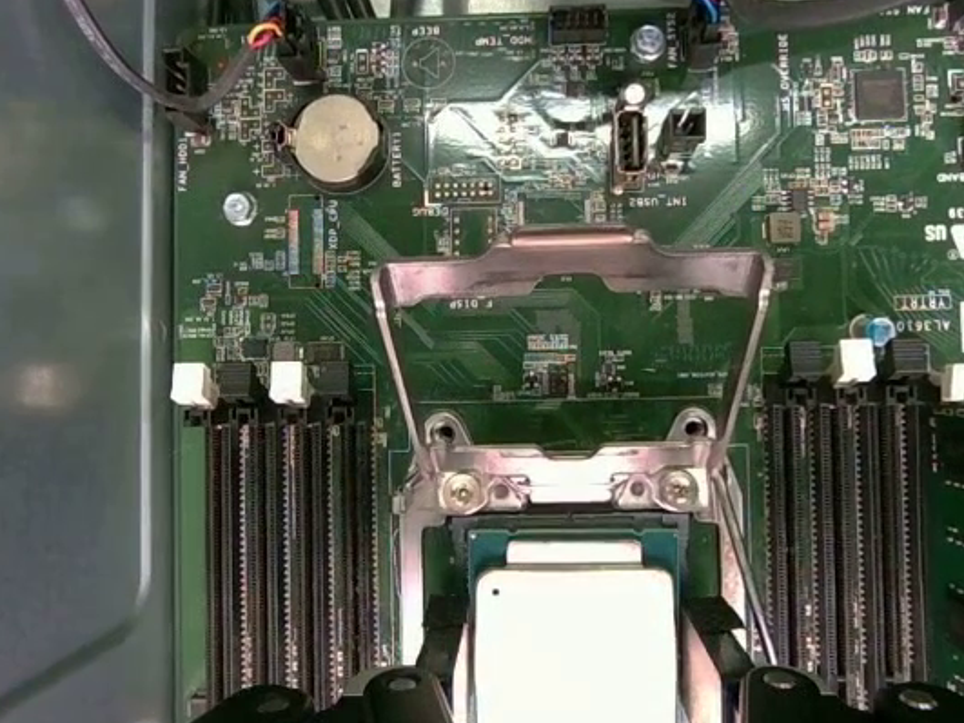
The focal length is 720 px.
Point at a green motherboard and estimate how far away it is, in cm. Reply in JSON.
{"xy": [841, 155], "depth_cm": 16.1}
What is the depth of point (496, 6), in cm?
18.0
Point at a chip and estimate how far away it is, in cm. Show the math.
Location: (881, 88)
Opposite edges: (880, 69), (880, 120)
Apparent span = 120 - 69 = 51 px
Physical span ≈ 1.2 cm
Depth = focal length × physical span / apparent span = 720 × 1.2 / 51 = 16.9 cm
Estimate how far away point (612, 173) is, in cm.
15.9
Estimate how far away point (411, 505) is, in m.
0.159
